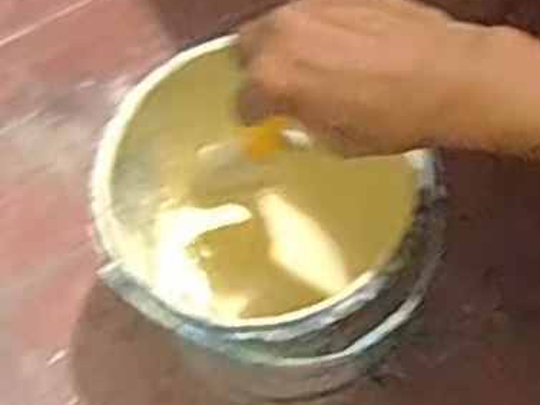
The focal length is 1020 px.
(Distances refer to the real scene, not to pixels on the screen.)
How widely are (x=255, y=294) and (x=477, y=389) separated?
0.161m

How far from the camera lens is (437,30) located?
1.415 feet

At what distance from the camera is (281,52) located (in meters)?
0.444

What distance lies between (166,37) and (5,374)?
281mm

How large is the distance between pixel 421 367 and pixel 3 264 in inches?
12.18

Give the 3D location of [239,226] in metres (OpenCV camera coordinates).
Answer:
(-0.020, 0.016, 0.687)

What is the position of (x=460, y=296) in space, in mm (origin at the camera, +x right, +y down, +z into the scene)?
(130, 64, 688)

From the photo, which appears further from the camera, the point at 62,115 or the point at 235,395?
the point at 62,115

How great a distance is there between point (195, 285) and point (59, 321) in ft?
0.385

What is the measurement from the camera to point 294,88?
442mm

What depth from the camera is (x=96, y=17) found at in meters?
0.814

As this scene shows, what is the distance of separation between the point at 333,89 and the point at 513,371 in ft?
1.042

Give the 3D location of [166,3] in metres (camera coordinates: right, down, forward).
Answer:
(-0.086, -0.167, 0.859)

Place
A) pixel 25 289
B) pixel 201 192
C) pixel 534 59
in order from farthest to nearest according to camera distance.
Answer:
pixel 25 289 → pixel 201 192 → pixel 534 59

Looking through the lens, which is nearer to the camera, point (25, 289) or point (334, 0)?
point (334, 0)

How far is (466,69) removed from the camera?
42.4cm

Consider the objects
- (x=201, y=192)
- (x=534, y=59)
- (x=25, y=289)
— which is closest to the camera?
(x=534, y=59)

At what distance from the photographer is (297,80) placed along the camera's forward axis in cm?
44.0

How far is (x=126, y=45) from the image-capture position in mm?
804

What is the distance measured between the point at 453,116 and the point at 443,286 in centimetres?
28.5

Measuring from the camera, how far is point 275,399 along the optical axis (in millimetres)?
685

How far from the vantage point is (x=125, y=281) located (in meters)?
0.533

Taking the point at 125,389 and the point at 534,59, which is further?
the point at 125,389
